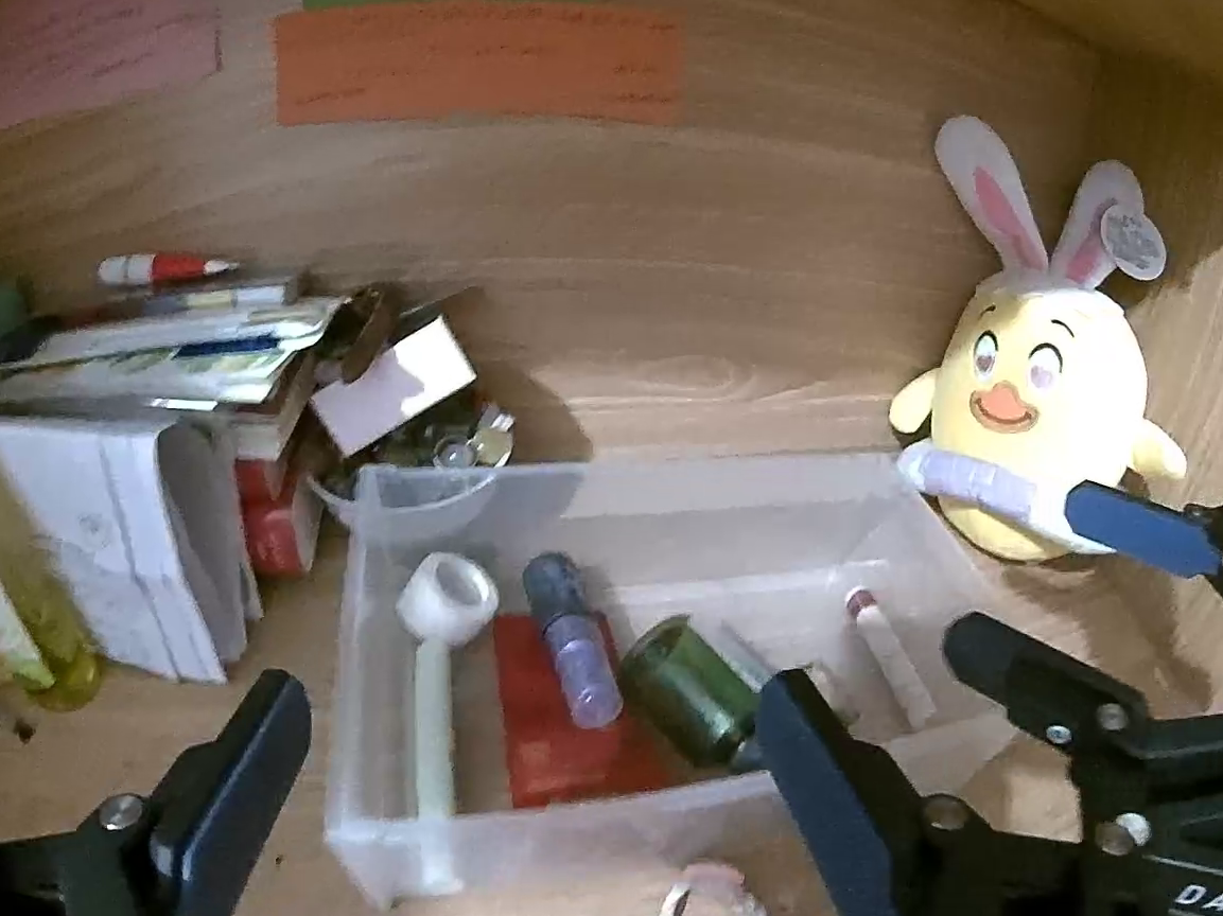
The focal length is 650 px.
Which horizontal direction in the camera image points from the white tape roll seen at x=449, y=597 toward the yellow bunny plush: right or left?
right
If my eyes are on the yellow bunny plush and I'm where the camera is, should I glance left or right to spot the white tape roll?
left
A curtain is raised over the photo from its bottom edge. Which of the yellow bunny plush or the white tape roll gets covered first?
the white tape roll
